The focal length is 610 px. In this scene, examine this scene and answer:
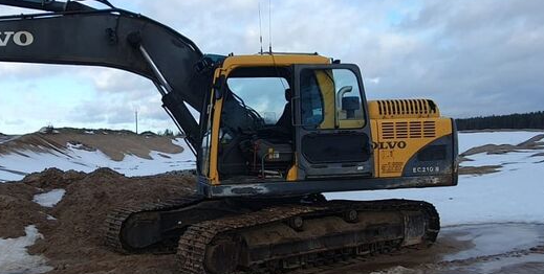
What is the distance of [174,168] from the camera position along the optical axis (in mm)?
34395

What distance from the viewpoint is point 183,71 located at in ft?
27.8

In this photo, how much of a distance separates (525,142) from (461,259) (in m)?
35.7

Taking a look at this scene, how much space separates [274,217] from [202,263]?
44.7 inches

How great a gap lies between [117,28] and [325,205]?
374 cm

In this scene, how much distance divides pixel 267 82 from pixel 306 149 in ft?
3.32

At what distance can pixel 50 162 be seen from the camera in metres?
31.4

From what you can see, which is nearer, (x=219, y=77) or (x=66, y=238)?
(x=219, y=77)

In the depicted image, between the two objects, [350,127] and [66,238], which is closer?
[350,127]

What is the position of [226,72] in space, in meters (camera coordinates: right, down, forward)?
(-0.58, -0.80, 7.70)

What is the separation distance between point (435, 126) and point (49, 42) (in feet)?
17.6

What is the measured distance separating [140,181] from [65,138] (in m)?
31.6

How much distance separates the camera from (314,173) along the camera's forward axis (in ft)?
25.6

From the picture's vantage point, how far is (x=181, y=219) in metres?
9.05

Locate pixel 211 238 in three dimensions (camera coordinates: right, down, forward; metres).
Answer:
(-0.71, 1.18, 6.93)

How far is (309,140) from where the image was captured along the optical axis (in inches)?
308

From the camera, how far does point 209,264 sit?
22.7ft

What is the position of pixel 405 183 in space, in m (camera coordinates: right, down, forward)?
(1.77, 0.64, 8.38)

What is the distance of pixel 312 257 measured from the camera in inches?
316

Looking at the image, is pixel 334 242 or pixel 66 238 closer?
pixel 334 242

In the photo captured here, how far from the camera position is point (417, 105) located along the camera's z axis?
8663 mm
